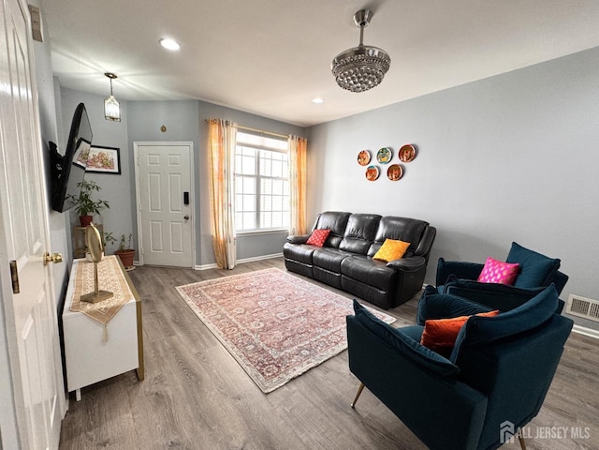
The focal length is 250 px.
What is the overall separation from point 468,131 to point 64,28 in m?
4.30

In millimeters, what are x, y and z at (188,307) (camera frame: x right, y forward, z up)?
(-1240, 2787, -926)

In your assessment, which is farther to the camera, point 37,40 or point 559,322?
point 37,40

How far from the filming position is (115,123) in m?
3.88

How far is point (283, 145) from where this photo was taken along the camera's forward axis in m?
4.96

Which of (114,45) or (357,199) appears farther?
(357,199)

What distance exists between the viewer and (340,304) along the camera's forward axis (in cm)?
296

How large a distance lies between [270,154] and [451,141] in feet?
10.1

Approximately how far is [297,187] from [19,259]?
4494 mm

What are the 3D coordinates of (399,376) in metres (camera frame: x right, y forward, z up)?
(0.45, 1.13, -0.68)

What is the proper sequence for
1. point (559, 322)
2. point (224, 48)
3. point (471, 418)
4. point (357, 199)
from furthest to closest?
point (357, 199) > point (224, 48) > point (559, 322) > point (471, 418)

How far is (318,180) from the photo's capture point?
5.10 metres

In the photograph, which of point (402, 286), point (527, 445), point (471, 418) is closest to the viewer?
point (471, 418)

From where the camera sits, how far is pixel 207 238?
4.16m

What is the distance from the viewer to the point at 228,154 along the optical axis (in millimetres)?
4125

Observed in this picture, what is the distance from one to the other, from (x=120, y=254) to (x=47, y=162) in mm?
2659

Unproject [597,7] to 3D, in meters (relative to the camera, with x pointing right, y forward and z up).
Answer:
(2.13, 1.78, 1.55)

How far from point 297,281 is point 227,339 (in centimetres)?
160

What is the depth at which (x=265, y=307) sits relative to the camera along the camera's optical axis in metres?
2.82

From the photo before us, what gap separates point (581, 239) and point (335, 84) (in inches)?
121

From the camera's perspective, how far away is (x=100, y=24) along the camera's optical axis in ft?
6.98

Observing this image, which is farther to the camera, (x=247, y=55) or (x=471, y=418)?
(x=247, y=55)

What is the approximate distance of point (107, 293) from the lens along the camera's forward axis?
169 cm
